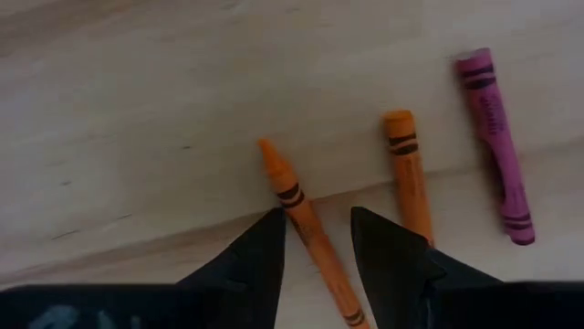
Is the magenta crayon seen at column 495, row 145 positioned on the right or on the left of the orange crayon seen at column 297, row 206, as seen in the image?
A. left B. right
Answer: B
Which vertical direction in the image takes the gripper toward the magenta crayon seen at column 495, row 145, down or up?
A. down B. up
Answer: B
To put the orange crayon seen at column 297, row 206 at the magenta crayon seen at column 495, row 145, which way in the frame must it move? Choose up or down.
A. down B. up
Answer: B
